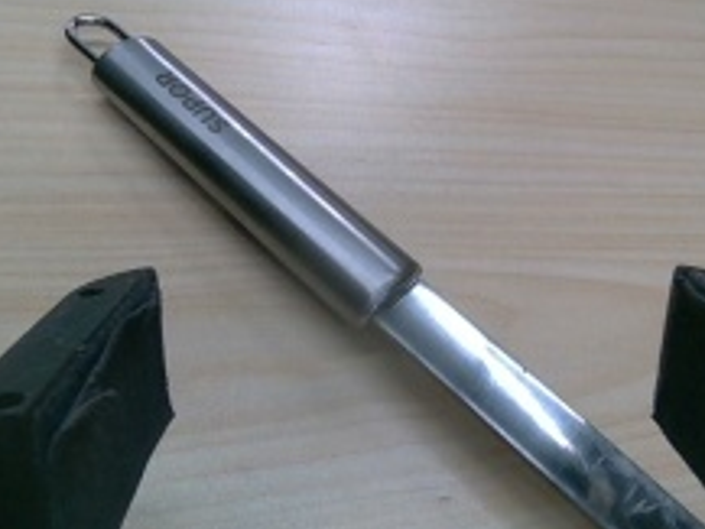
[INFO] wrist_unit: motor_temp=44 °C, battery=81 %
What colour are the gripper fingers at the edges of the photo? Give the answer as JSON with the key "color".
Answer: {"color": "black"}
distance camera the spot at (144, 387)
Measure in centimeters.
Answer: 9.3cm
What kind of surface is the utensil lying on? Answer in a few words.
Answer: A light wooden surface
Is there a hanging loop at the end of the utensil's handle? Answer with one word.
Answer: Yes
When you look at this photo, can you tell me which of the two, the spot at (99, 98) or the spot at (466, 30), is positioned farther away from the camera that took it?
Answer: the spot at (466, 30)
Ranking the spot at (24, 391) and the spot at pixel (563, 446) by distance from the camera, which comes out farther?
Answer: the spot at pixel (563, 446)
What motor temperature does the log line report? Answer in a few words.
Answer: 44 °C
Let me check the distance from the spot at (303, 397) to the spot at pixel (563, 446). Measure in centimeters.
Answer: 5.6cm
